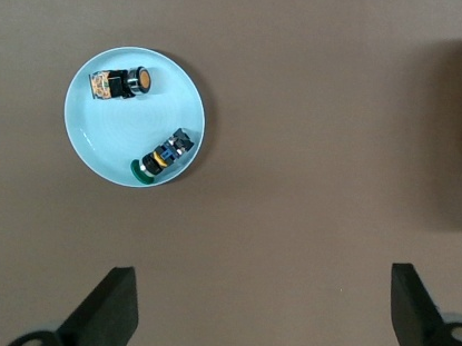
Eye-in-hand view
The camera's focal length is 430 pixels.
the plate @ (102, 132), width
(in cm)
Approximately 18.8 centimetres.
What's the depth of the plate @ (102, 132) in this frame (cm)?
Approximately 57.7 centimetres.
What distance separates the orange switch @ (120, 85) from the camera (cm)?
Approximately 53.5 centimetres.
